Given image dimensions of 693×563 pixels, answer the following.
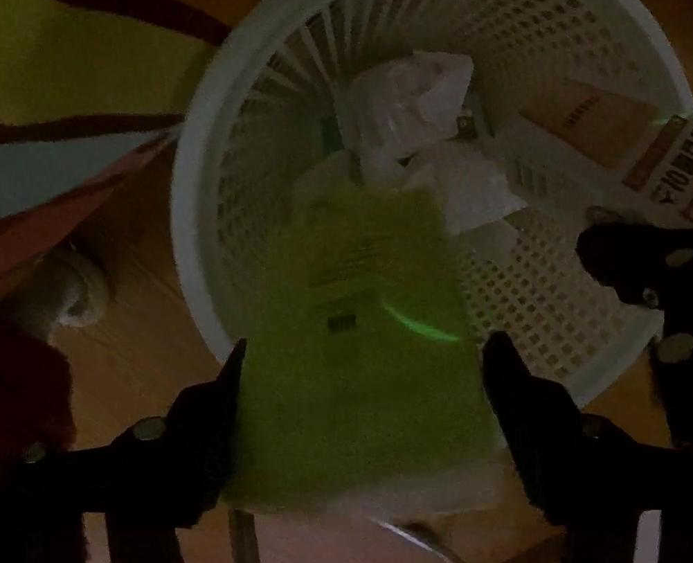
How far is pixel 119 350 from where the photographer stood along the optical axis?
16.95 inches

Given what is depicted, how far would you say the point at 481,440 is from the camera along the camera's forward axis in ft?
0.263

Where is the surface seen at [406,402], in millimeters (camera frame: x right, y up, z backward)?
(13, -27, -90)

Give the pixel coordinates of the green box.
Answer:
(365,348)

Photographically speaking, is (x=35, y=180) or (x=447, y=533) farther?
(x=447, y=533)

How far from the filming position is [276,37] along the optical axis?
0.122 metres

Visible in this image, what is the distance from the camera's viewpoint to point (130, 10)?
6.4 centimetres

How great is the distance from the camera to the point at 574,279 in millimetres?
244

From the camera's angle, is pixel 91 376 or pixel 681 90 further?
pixel 91 376

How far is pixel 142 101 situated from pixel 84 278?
1.091ft

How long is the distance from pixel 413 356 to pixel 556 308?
0.612 feet

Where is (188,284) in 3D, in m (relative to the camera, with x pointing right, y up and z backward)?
(-0.060, -0.002, -0.154)

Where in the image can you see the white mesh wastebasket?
[205, 154]

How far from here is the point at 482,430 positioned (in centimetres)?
8.2

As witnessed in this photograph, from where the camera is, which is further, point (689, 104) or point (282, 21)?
point (689, 104)

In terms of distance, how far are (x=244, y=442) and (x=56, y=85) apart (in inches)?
3.45

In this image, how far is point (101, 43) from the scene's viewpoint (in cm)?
6.7

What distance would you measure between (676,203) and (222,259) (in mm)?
151

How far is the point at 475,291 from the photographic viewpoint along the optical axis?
11.59 inches
